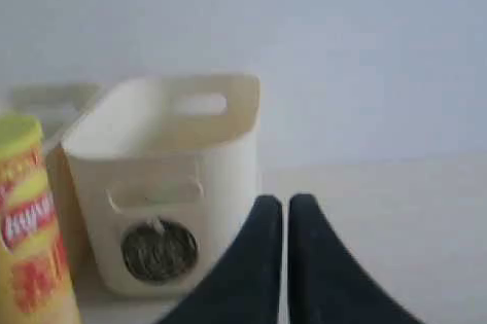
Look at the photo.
**Question:** Measure the width of the circle bin from the image.
**Answer:** about 16.5 cm

**Question:** How far is the circle bin from where the picture was taken?
**Answer:** about 43.1 cm

